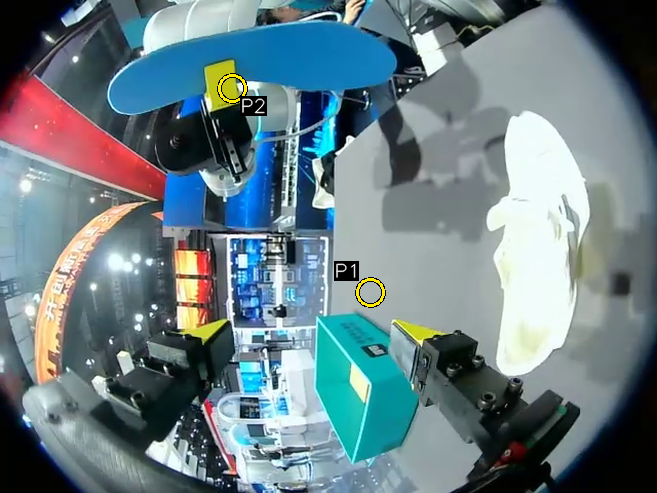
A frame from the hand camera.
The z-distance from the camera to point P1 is 62.4 cm.
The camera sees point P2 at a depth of 11.8 cm.
